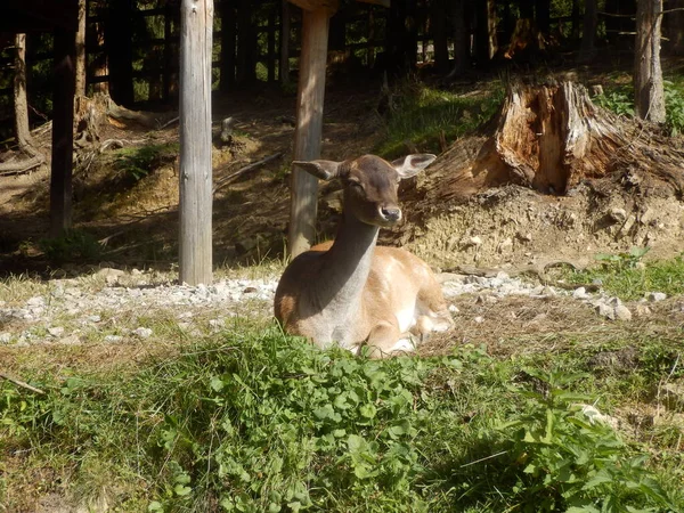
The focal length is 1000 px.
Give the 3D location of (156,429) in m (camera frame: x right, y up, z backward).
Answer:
(-1.14, -1.07, -6.19)

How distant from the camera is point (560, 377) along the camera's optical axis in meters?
5.54

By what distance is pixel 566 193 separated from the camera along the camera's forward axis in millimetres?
11016

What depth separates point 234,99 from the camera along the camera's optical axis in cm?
2086

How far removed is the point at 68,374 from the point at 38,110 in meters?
17.2

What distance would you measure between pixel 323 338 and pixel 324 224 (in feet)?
16.9

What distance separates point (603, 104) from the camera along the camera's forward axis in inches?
486

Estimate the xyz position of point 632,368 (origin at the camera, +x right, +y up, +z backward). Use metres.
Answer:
(1.86, -0.72, -6.44)

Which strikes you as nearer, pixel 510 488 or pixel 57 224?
pixel 510 488

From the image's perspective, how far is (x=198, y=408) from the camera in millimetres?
6164

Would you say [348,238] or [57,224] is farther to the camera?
[57,224]

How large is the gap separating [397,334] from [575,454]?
2871 millimetres

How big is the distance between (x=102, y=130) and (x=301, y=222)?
8.90 m

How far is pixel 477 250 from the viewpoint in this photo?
10914mm

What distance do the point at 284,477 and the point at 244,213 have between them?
9362mm

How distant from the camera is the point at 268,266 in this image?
11.0m

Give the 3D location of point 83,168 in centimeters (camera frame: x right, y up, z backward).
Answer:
(-457, 157, -1778)

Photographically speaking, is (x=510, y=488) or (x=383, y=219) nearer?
(x=510, y=488)

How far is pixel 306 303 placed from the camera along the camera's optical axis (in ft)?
24.0

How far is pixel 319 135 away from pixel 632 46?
9.21 m

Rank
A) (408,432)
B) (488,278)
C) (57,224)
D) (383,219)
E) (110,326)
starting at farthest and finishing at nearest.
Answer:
(57,224) → (488,278) → (110,326) → (383,219) → (408,432)

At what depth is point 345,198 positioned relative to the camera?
7.38 metres

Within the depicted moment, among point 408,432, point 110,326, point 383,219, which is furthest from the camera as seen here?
point 110,326
